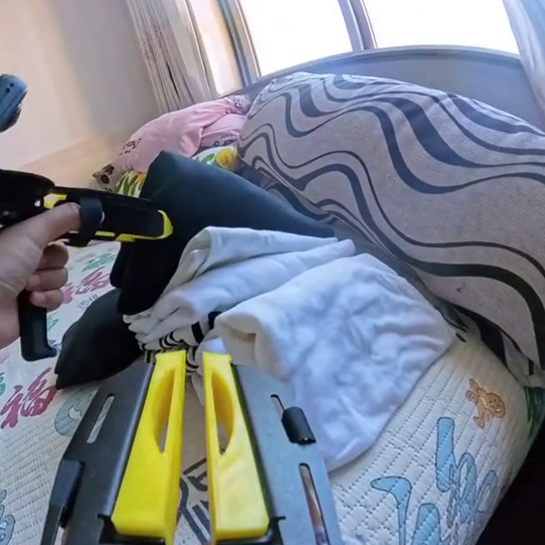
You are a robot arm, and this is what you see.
From the camera's viewpoint, the farther of the spot at pixel (427, 357) and the spot at pixel (354, 489) is the spot at pixel (427, 357).
From the look of it, the spot at pixel (422, 418) is 0.268m from the camera.
Of the spot at pixel (228, 129) and the spot at pixel (447, 384), the shallower in depth is the spot at pixel (447, 384).
The scene depth at the spot at pixel (427, 194) is 0.414m.
As the crow flies, the spot at pixel (427, 357) to the spot at pixel (422, 418) is 0.093m.
